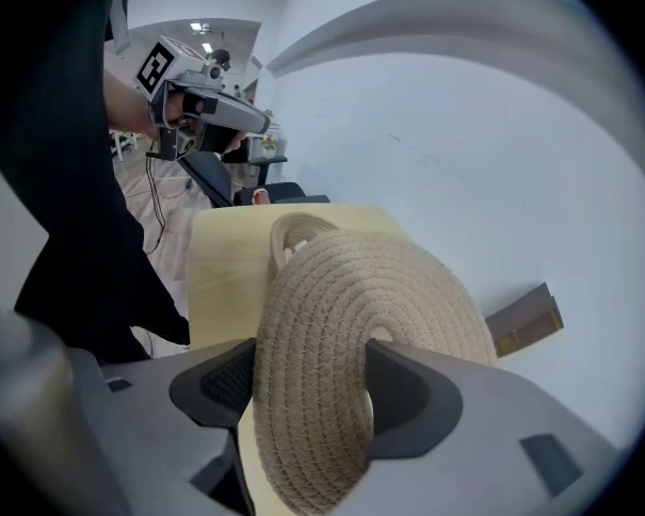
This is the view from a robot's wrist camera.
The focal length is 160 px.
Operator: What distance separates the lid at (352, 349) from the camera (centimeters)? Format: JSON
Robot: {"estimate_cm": 8.7}
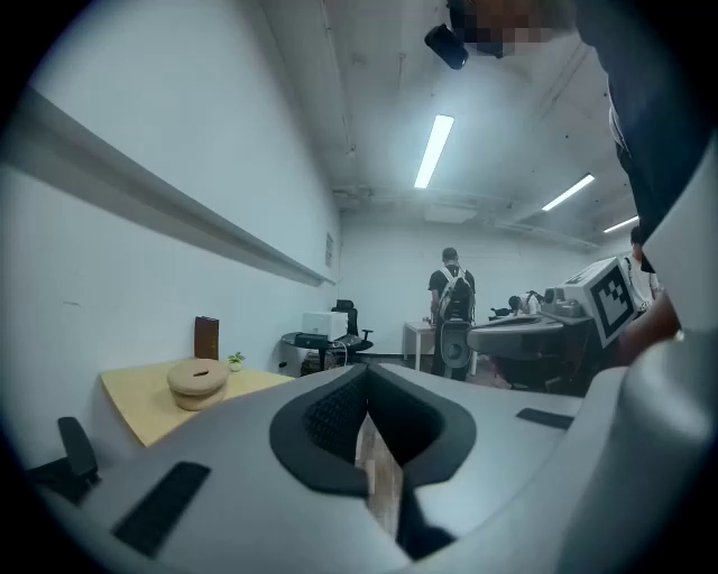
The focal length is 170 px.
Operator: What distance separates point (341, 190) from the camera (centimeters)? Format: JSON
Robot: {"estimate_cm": 284.4}
